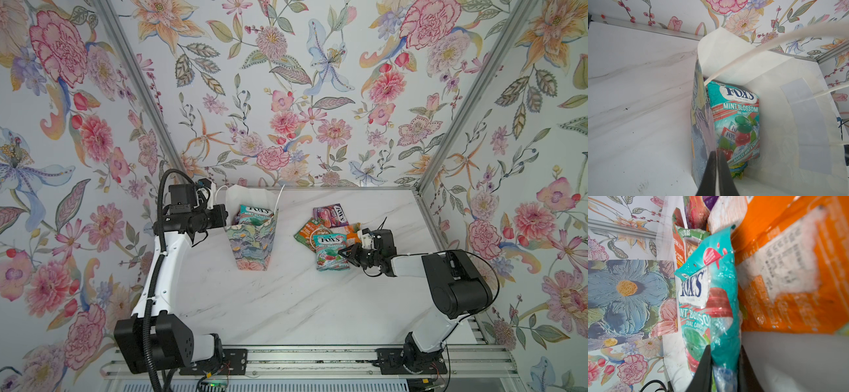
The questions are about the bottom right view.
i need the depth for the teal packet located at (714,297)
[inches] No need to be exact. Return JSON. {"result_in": 3}
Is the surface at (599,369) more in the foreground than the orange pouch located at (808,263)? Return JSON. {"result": false}
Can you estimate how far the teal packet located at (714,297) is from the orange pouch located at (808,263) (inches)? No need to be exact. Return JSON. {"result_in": 2}
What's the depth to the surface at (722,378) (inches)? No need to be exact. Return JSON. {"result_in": 3}
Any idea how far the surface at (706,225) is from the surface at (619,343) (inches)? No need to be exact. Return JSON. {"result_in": 13}
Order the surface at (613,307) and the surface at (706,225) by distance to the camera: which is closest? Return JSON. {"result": "surface at (706,225)"}
